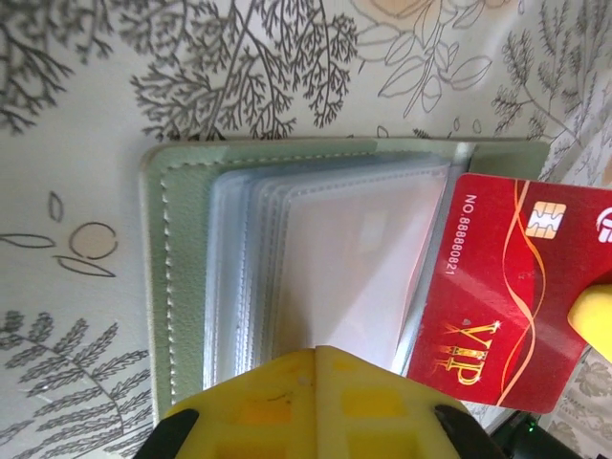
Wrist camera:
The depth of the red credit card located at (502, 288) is 12 cm.
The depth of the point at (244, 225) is 8 cm.
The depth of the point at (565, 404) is 65 cm.
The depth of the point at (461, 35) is 10 cm.
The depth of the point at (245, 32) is 7 cm.
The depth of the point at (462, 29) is 10 cm.
